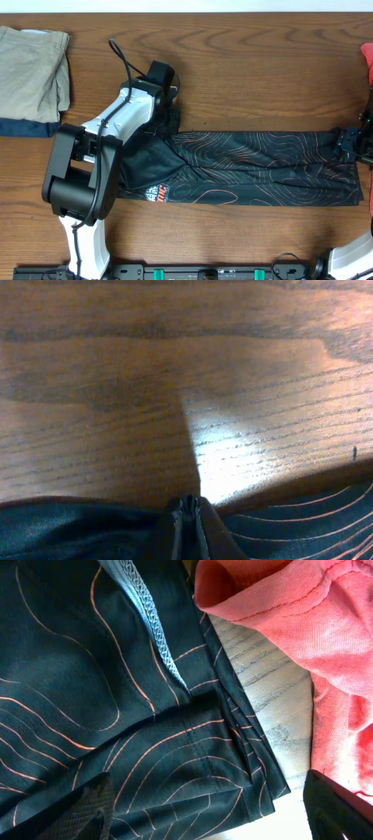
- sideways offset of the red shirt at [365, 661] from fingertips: 0.07 metres to the right
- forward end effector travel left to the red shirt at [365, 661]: 0.04 metres
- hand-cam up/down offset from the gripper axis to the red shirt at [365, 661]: 0.04 metres up
